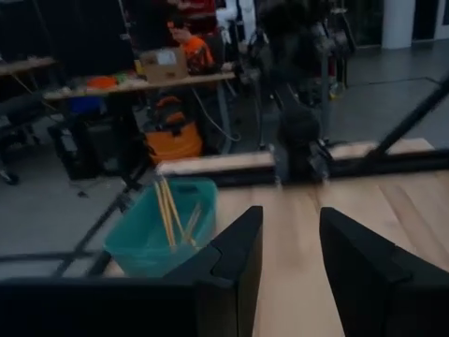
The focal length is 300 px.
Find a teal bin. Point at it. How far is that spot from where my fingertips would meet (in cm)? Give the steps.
Where the fingertips would meet: at (296, 224), depth ≈ 11.0 cm
Teal bin: at (137, 244), depth ≈ 54.0 cm
Forward = object depth - fingertip depth = 54.0 - 11.0 = 43.0 cm
Right of the fingertips ≈ -24.5 cm
Down from the fingertips ≈ 11.2 cm
Straight-line distance = √(forward² + right² + down²) = √(43.0² + (-24.5)² + 11.2²) = 50.7 cm
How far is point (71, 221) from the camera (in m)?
2.217
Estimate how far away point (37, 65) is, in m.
3.160
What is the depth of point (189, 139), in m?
2.620
